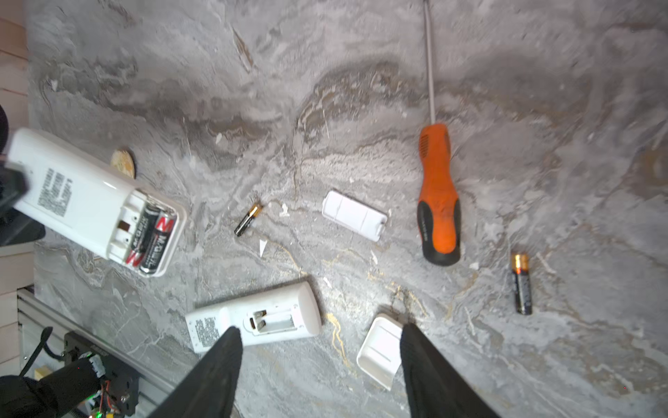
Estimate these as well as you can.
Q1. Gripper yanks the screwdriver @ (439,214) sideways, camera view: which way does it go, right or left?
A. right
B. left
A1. B

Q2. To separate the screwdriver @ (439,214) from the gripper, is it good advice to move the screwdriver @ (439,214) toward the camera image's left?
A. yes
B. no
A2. B

